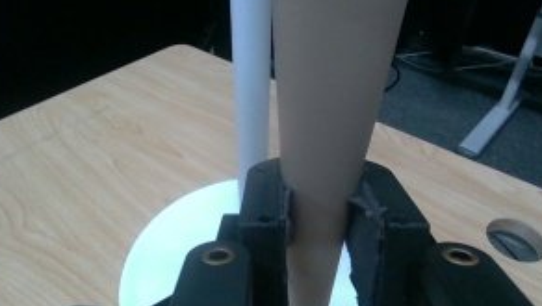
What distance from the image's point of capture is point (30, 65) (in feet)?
4.295

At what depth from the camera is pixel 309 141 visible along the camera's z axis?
0.261ft

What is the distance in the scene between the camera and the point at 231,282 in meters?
0.064

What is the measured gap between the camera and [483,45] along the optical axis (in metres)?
1.904

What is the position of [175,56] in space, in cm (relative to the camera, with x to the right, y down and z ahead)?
(-15.0, -15.1, 64.6)

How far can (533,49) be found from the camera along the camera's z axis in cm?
139.5

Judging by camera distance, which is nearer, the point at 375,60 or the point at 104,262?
the point at 375,60

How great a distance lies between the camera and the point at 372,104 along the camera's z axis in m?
0.076

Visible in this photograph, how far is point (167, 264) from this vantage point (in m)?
0.329

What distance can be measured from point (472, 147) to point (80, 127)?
4.144 ft

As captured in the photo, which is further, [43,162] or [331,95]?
[43,162]

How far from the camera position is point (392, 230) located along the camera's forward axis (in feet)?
0.239

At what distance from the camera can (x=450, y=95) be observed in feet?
5.551

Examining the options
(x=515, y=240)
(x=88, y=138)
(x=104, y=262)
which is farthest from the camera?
(x=88, y=138)

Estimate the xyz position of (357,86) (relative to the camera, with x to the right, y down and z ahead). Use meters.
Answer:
(0.015, -0.012, 0.071)

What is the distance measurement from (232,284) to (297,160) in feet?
0.100

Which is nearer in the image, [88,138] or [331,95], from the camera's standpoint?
[331,95]

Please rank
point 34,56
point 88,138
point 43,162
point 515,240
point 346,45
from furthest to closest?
point 34,56, point 88,138, point 43,162, point 515,240, point 346,45

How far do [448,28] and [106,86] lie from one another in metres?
1.586

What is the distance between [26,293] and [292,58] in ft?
1.115

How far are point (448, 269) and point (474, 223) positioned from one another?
344mm

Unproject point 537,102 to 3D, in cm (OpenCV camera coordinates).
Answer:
(107.3, -20.1, 161.4)

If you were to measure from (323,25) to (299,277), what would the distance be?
2.52 inches
